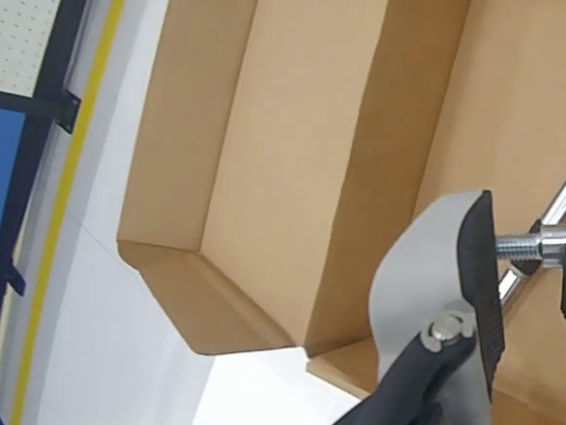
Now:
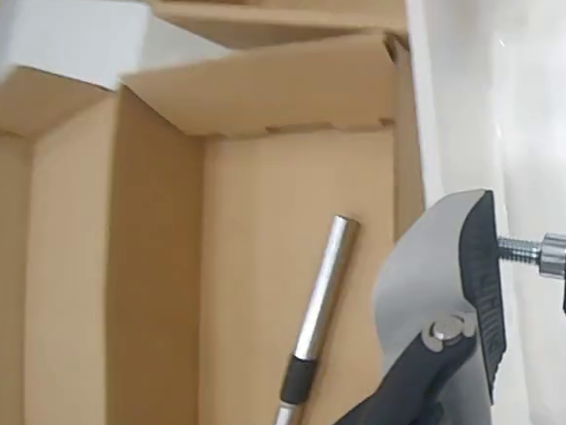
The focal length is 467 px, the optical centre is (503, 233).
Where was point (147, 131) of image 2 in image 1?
out of view
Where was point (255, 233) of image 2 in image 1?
[516, 80]
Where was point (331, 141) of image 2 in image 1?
out of view
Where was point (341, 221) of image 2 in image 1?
out of view
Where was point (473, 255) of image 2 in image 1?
on the gripper
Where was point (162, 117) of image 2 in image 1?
out of view
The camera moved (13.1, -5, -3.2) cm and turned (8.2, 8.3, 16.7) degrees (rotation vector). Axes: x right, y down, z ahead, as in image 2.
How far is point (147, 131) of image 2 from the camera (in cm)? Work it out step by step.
Match in image 1: out of view, so can't triangulate
Estimated depth ≈ 32.9 cm
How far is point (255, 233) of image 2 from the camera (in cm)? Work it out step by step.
Match in image 1: (516, 80)
Lens distortion: small
Corrected for the turn = (516, 80) rotated by (-8.2, -8.3, -16.7) degrees = (416, 161)
Shift in x = 416 - 255 = 161 px
Pixels from centre = 416 - 503 = -87 px
Depth = (focal length × move right - pixels from centre × move ahead) / shift = (467 × 13.1 - (-87) × (-3.2)) / 161 = (6117.7 - 278.4) / 161 = 5839.3 / 161 = 36.3 cm
